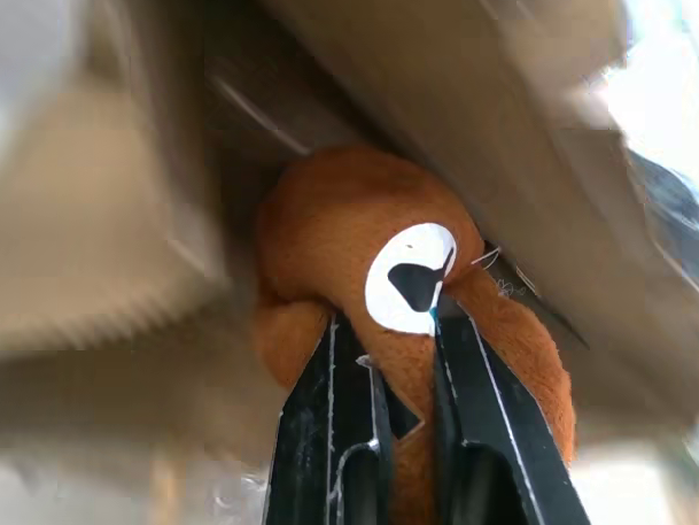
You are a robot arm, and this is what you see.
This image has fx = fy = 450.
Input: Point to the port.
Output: Can't see any port.
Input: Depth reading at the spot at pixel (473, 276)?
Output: 10.0 centimeters.
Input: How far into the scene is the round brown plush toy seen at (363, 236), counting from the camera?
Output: 8.0 centimeters.
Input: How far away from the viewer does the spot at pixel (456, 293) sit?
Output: 9.5 centimeters.
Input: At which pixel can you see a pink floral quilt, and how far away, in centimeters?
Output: Not visible.
